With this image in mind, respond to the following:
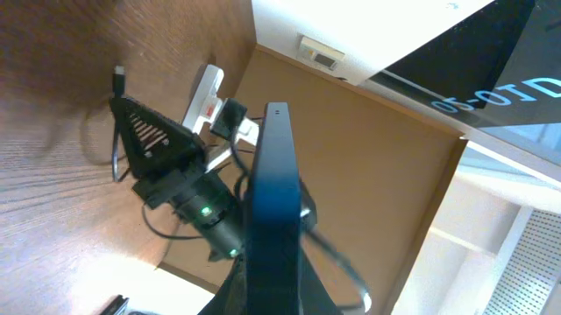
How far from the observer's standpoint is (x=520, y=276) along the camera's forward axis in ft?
6.048

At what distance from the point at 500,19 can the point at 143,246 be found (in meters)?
0.805

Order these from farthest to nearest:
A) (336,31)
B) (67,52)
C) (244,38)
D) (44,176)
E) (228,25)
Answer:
(244,38) > (336,31) > (228,25) > (44,176) > (67,52)

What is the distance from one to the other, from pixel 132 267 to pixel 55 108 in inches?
19.89

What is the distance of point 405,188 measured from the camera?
0.961 m

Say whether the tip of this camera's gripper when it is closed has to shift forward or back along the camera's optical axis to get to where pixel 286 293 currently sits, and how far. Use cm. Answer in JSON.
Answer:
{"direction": "back", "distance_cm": 3.9}

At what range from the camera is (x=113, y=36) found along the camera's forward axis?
0.259 metres

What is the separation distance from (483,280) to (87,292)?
255.9 centimetres

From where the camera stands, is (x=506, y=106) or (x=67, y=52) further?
(x=506, y=106)

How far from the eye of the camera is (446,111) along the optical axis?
956mm

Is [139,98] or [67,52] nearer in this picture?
[67,52]

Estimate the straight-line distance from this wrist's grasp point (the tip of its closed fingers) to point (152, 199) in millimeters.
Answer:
197

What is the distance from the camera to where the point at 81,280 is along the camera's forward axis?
1.314ft

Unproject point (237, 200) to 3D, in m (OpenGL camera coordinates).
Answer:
(-0.049, -0.048, -0.325)

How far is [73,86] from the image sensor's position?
237 millimetres

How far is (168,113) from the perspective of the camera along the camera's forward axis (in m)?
0.458

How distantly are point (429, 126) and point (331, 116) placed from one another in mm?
335

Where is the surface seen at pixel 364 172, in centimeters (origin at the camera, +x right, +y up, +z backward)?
(27.8, -4.8, -95.2)

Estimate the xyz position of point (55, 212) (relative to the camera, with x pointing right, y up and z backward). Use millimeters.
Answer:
(-227, -54, -284)

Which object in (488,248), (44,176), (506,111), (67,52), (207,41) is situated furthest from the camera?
(488,248)

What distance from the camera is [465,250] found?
85.98 inches

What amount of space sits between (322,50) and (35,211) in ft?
2.205

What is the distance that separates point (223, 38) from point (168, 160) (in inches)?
14.91

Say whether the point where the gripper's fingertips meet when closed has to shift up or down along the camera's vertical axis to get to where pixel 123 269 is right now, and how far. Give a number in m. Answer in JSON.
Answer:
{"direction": "down", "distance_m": 0.186}

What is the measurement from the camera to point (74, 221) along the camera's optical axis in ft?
1.057

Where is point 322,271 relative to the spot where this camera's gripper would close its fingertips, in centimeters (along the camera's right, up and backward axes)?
(13.9, -34.4, -85.2)

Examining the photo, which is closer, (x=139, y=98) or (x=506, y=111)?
(x=139, y=98)
